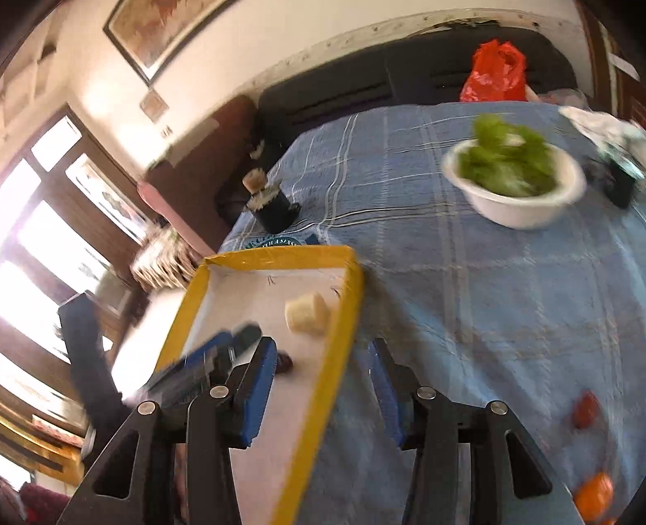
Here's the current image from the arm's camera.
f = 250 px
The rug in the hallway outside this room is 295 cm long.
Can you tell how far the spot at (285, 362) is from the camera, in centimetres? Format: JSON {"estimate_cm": 22.5}
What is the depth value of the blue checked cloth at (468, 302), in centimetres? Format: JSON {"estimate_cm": 18.8}
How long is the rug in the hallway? The hallway rug is 295 cm long.
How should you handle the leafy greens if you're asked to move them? Grip them lightly so the soft leaves don't get crushed or torn.
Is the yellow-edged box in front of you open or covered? It is open at the top, so you can see inside it.
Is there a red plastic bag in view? Yes, a red plastic bag is sitting beyond the far edge of the table.
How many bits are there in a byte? Eight bits
